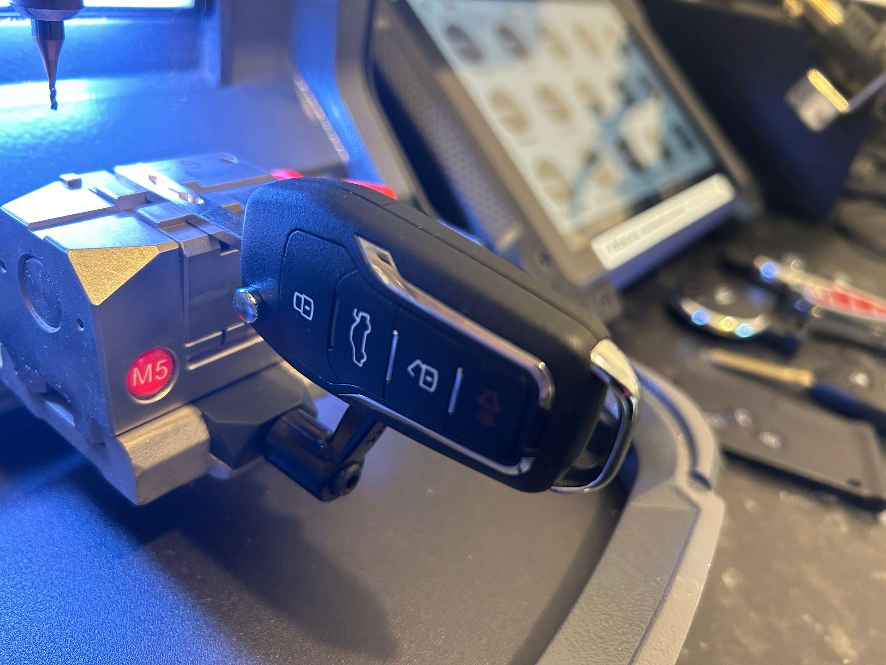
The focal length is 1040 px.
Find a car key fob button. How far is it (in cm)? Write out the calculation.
Position in the image: (311, 296)
Edges: (311, 369), (313, 236)
Apparent size = √((313 − 311)² + (369 − 236)²) = 133 px
True size ≈ 2.2 cm
Distance = focal length × true size / apparent size = 1040 × 2.2 / 133 = 17.2 cm
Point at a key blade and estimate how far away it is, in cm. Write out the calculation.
Position in the image: (189, 202)
Edges: (117, 166), (242, 237)
Apparent size = √((242 − 117)² + (237 − 166)²) = 144 px
True size ≈ 2.7 cm
Distance = focal length × true size / apparent size = 1040 × 2.7 / 144 = 19.5 cm
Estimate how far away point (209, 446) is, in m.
0.205
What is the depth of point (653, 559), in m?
0.208
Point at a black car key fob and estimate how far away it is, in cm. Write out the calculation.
Position in the image: (432, 334)
Edges: (244, 217), (624, 451)
Apparent size = √((624 − 244)² + (451 − 217)²) = 446 px
True size ≈ 7.0 cm
Distance = focal length × true size / apparent size = 1040 × 7.0 / 446 = 16.3 cm
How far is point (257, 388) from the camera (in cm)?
21.4
